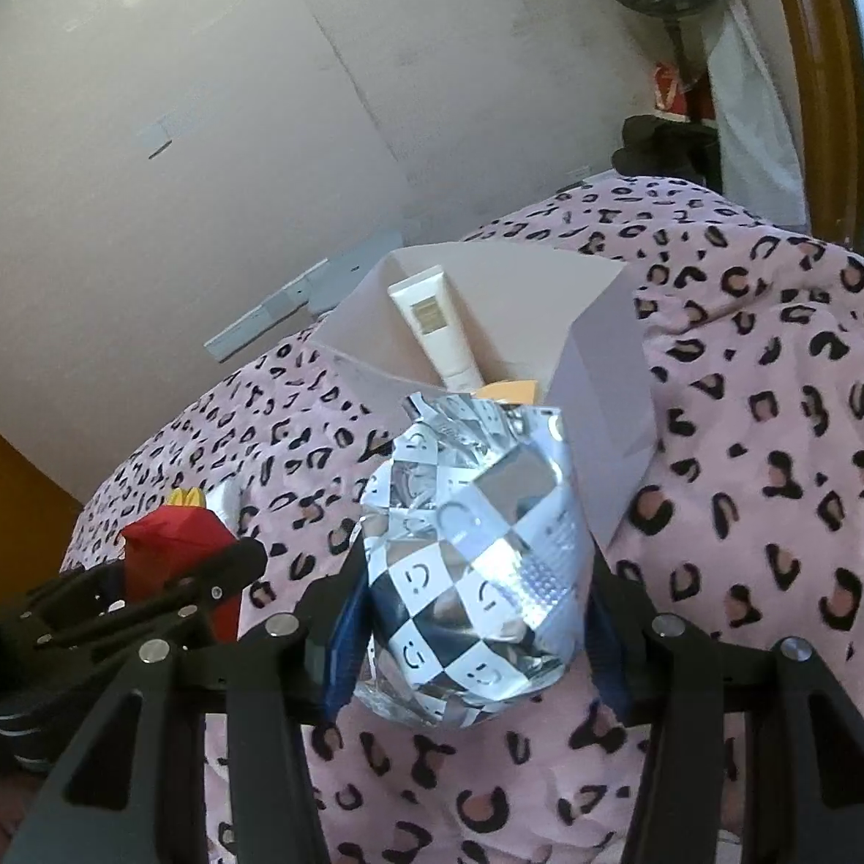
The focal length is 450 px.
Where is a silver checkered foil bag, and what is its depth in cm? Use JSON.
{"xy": [472, 525], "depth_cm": 9.2}
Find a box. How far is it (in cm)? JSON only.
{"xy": [545, 314], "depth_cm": 28.1}
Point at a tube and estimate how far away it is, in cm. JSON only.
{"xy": [423, 297], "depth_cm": 32.2}
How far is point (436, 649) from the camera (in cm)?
8.5
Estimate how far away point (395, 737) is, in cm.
25.3
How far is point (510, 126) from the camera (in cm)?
110.2
